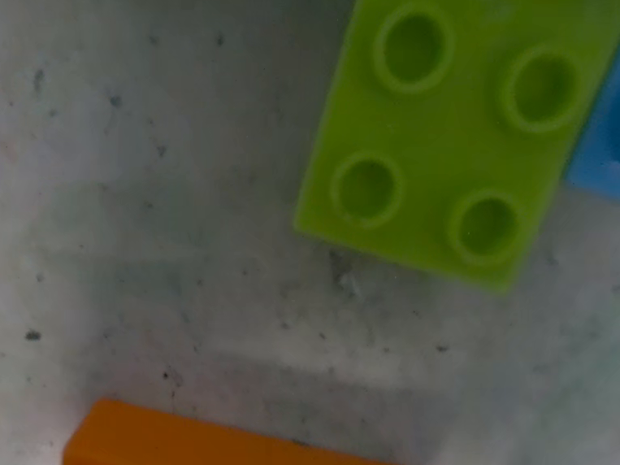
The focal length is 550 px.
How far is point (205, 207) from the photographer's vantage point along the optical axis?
9.8cm

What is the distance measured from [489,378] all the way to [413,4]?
0.06 metres

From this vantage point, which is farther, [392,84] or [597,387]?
[597,387]

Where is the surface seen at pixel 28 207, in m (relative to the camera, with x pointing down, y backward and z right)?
(-0.004, -0.097, -0.052)

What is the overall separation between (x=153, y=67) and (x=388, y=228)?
0.154 feet

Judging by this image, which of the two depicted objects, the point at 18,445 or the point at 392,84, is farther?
the point at 18,445

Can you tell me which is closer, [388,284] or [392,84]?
[392,84]

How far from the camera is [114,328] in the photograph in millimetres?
101

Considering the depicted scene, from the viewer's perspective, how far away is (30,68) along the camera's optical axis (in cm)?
9.3

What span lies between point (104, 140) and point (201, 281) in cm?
2.9

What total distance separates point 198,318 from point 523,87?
6.2 centimetres

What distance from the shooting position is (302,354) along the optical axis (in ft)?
0.34

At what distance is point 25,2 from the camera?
0.299 feet

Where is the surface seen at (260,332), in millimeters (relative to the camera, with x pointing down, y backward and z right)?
(18, -102, -10)

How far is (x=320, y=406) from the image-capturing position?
0.10 m

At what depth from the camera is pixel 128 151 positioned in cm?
9.6

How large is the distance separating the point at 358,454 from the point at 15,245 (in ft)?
0.25

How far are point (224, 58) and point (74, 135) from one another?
2.9 cm

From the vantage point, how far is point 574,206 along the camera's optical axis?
0.10m

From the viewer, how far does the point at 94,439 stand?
8.8cm

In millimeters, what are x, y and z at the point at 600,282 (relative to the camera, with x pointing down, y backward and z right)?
(9, -102, 48)
